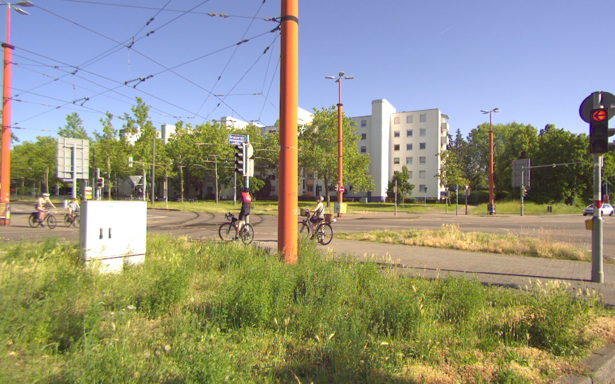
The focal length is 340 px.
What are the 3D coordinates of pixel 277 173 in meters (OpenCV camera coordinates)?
(-0.67, -0.40, 7.71)

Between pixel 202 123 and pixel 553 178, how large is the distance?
5716 centimetres

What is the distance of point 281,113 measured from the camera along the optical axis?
25.1 ft

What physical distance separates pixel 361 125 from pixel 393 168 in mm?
18150

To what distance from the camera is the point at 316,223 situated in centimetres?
1209

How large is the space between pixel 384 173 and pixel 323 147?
24.5m

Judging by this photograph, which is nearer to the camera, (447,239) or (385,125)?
(447,239)

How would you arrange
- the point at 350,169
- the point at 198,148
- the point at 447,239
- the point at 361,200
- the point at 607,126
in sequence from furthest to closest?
the point at 361,200, the point at 198,148, the point at 350,169, the point at 447,239, the point at 607,126

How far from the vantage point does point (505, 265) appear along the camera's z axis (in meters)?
7.64

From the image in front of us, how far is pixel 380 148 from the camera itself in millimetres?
70569

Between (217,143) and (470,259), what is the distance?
161 ft

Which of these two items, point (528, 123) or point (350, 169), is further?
point (528, 123)

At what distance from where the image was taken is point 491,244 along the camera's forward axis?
34.6 feet

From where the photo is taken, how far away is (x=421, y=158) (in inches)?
2921

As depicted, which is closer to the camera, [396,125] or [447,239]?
[447,239]

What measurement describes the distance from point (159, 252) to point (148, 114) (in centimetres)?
4468

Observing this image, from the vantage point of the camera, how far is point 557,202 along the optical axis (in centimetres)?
5828

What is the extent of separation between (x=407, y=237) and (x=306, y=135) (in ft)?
149

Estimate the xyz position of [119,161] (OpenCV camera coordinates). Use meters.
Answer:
(-38.78, -6.09, 70.97)

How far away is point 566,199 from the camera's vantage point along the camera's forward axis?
59805 mm

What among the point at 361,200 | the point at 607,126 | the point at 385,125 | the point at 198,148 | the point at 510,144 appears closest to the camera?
the point at 607,126

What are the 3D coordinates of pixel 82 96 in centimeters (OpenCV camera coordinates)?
(-914, -373, 1399)

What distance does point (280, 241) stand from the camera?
298 inches
